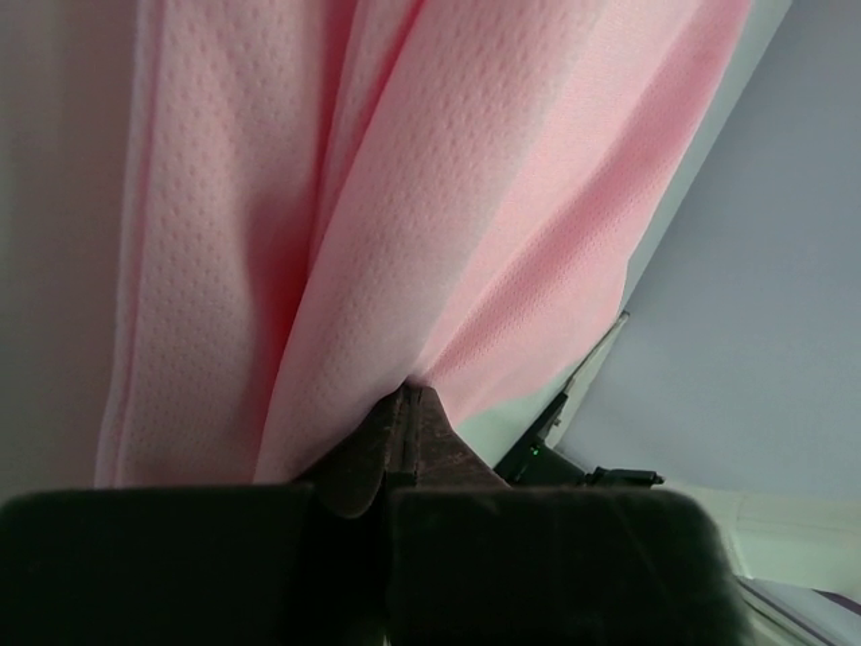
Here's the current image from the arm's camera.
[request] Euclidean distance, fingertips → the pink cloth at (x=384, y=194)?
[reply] It measures 7.5cm.
